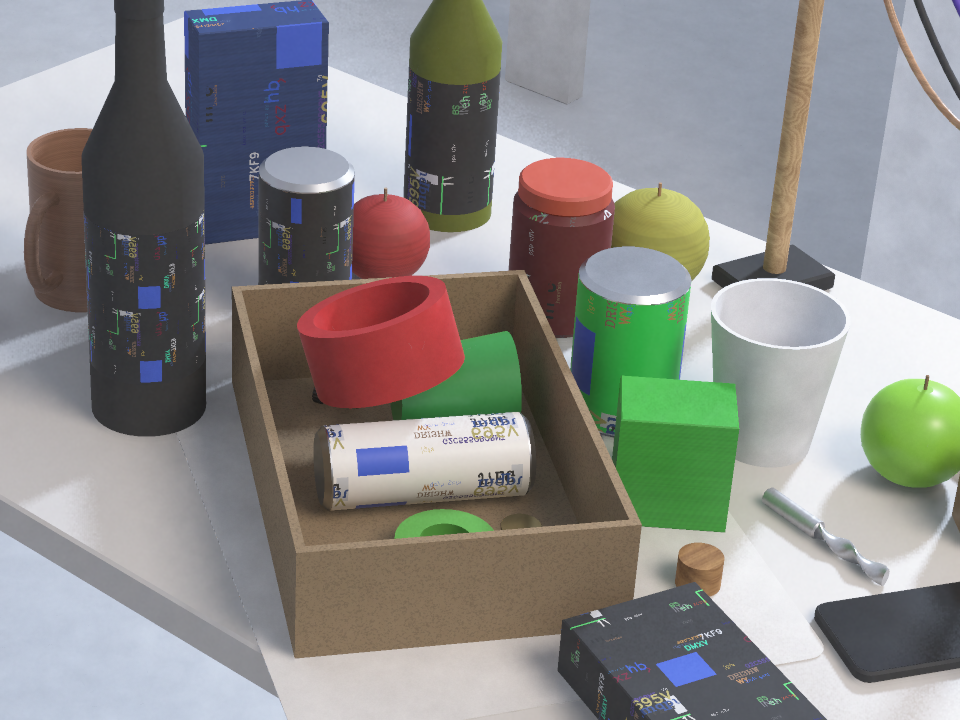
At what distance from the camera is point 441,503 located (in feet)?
4.740

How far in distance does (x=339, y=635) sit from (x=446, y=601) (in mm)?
64

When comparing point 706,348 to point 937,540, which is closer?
point 937,540

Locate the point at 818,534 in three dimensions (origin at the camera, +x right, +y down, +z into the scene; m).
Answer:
(0.213, 0.110, 1.435)

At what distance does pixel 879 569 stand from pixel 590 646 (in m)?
0.226

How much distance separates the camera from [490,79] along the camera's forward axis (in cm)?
170.7

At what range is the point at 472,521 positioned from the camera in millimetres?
1397

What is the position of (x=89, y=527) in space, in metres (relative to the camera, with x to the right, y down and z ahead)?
(-0.241, 0.103, 1.409)

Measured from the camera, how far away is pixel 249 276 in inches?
66.36

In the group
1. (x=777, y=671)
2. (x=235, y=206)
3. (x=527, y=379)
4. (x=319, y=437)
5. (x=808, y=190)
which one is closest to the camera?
(x=777, y=671)

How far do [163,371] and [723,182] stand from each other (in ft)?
7.598

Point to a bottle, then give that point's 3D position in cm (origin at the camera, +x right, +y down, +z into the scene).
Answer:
(144, 241), at (-20.9, -7.4, 142.0)

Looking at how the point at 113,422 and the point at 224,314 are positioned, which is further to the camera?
the point at 224,314

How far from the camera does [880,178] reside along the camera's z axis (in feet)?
10.241

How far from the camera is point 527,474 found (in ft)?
4.681

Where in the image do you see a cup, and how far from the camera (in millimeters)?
(773,373), 1457 millimeters

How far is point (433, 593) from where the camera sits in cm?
130.7

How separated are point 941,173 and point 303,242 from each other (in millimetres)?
1670

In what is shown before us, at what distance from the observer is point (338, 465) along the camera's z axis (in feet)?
4.591
